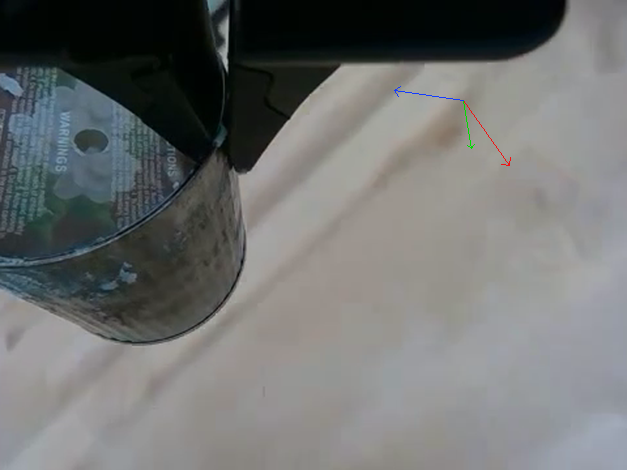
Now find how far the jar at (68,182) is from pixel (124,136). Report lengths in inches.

approximately 0.8 in

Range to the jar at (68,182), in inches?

approximately 4.4 in

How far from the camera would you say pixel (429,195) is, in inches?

approximately 12.3 in

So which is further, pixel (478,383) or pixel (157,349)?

pixel (157,349)

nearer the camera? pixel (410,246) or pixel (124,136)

pixel (124,136)

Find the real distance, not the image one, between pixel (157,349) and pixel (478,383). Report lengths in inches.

approximately 9.9 in

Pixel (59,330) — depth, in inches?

approximately 15.5 in

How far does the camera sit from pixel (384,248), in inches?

approximately 12.3 in

